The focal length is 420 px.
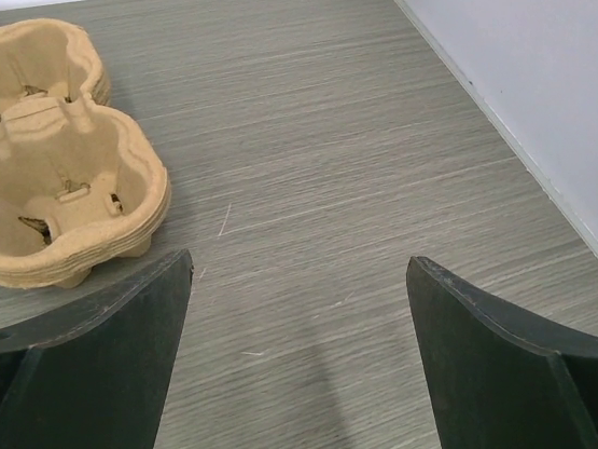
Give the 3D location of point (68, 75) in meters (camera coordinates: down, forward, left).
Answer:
(-0.109, 0.305, 0.168)

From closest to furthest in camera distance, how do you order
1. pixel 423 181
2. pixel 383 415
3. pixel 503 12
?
pixel 383 415
pixel 423 181
pixel 503 12

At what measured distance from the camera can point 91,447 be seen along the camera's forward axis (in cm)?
8.4

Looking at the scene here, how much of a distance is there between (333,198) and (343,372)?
0.123 m

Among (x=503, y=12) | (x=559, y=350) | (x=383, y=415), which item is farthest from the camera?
(x=503, y=12)

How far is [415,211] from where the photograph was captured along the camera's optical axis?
0.302 metres

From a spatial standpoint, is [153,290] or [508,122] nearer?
[153,290]

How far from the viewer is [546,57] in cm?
32.4

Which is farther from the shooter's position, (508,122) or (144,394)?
(508,122)

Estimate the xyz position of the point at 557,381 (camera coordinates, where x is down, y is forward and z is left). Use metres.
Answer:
(0.024, 0.063, -0.039)

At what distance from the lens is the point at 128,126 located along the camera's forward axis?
0.255m

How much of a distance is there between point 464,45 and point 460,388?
39.2 cm

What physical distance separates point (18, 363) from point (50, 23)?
12.97 inches

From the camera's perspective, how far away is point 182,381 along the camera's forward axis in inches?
9.19

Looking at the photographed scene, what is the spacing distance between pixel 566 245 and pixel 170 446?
280 mm

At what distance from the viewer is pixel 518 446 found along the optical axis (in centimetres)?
7.5

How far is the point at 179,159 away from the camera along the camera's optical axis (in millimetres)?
322

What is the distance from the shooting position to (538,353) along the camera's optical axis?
6.8 cm

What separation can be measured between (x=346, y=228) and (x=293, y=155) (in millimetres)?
75

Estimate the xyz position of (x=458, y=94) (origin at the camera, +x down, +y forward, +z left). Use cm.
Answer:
(-11.7, 37.4, -14.3)

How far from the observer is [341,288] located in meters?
0.267

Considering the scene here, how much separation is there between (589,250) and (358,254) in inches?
6.40

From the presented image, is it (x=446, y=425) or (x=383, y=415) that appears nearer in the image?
(x=446, y=425)
